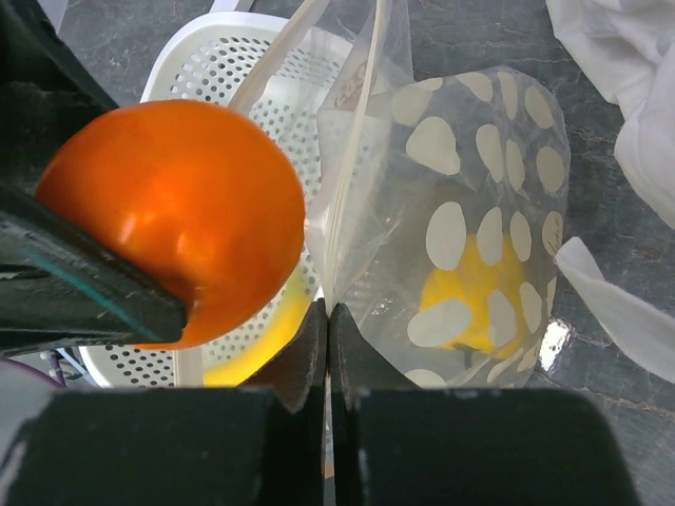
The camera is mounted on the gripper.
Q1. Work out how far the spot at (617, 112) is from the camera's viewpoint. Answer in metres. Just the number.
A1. 0.299

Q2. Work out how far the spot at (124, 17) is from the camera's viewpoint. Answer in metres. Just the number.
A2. 0.511

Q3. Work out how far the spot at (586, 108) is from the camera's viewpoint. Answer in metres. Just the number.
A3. 0.307

